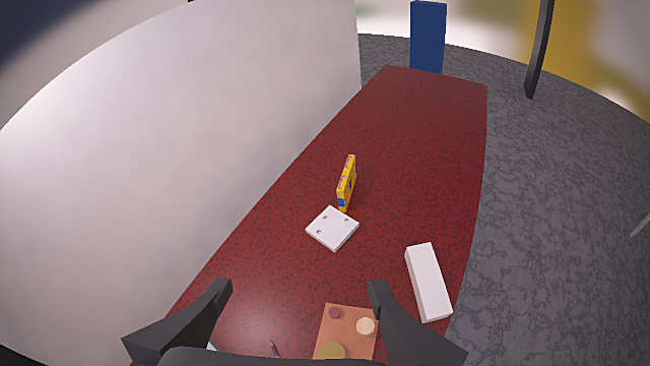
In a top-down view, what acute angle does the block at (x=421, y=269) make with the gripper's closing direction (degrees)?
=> 86 deg
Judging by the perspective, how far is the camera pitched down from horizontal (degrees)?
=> 46 deg
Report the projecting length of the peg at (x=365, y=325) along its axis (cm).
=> 3.0 cm
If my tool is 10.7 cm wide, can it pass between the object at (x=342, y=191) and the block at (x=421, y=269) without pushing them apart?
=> Yep
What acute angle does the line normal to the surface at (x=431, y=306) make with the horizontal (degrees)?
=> 90 deg
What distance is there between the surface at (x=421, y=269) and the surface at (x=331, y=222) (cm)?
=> 21.9 cm
